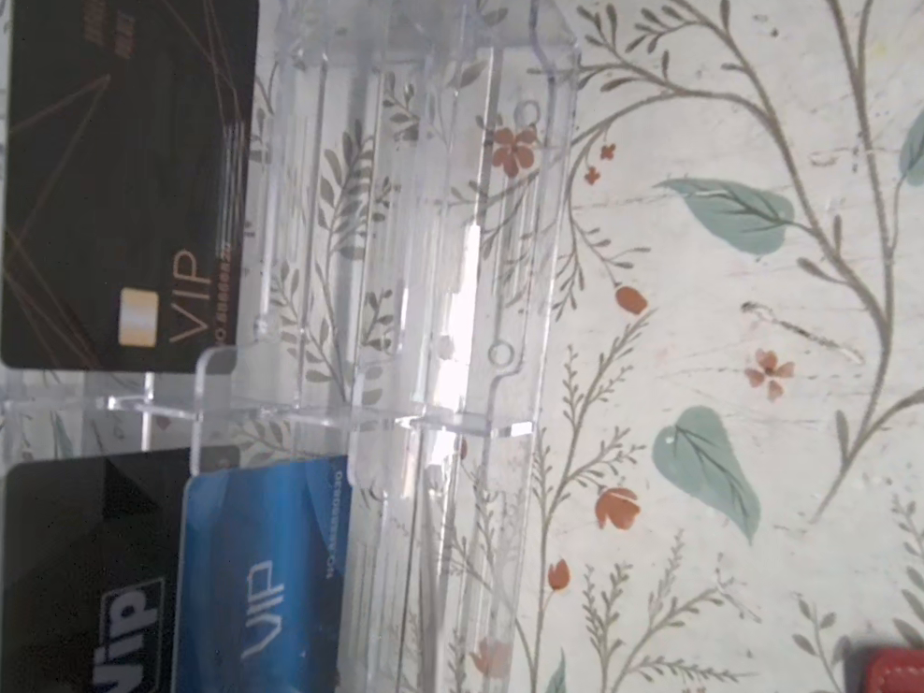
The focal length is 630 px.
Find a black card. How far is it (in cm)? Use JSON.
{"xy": [127, 113], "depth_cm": 12.3}
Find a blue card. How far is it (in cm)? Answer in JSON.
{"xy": [253, 656], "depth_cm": 14.9}
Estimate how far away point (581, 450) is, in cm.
17.7
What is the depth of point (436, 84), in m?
0.19
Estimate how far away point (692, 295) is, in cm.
16.5
